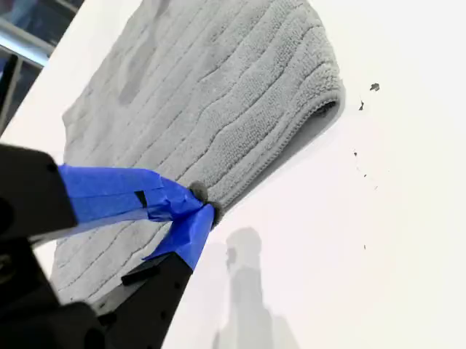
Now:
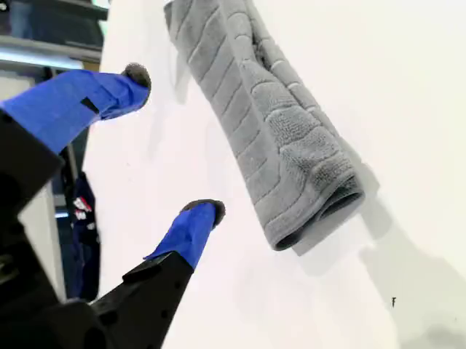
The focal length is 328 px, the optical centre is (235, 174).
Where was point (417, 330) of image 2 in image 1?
out of view
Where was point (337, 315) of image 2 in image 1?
out of view
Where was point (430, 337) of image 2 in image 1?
out of view
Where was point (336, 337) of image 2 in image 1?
out of view
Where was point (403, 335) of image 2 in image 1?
out of view
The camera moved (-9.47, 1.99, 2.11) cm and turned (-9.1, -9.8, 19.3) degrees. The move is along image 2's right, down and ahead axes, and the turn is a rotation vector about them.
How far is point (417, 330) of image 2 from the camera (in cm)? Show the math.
Same point in image 1: out of view, so can't triangulate
Depth by eye ≈ 17.5 cm
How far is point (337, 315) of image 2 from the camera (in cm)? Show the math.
Same point in image 1: out of view, so can't triangulate
Depth by eye ≈ 21.3 cm
